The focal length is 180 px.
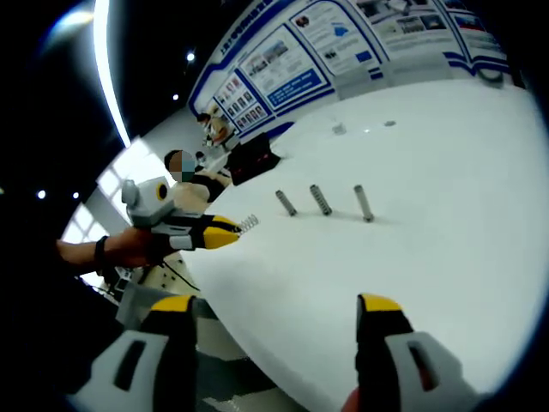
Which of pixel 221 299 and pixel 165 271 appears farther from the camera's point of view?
pixel 165 271

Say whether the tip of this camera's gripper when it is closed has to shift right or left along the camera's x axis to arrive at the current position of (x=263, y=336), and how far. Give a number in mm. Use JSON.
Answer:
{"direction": "left", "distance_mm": 22}

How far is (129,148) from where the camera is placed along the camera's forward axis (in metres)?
3.036

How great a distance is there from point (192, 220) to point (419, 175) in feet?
1.223

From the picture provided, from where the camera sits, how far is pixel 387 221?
0.211 m

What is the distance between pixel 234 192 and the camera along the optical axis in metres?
0.701

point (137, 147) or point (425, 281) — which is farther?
point (137, 147)

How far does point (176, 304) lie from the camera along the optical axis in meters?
0.093

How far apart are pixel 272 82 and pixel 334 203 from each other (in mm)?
2702

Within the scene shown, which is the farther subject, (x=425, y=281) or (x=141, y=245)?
(x=141, y=245)

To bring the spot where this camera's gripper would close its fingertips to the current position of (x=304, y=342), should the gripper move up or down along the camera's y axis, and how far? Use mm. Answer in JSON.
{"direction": "down", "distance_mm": 82}

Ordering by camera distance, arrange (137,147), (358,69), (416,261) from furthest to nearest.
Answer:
(137,147), (358,69), (416,261)

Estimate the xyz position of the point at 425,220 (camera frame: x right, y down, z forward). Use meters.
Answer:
(0.188, 0.010, 0.171)

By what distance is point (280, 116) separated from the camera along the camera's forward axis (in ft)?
8.859

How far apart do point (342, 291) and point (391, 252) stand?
7.4 centimetres

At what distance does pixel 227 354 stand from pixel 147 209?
123.1 centimetres

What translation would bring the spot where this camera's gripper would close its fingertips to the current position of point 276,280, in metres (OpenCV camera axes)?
(-0.005, 0.039, 0.131)

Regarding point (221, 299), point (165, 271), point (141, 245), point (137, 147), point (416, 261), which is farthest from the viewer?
point (137, 147)

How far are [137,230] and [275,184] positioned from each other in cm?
38.2

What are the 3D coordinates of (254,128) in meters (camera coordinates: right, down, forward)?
(-0.455, -1.662, 3.268)

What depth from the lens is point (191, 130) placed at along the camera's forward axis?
400.7cm

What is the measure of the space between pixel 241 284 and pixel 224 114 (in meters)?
3.952

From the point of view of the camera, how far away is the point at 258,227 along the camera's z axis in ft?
1.296

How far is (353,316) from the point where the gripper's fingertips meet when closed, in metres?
0.093

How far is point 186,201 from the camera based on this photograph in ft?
3.391

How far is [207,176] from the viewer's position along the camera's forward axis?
4.063ft

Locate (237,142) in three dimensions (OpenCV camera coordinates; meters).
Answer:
(-0.592, -1.037, 2.467)
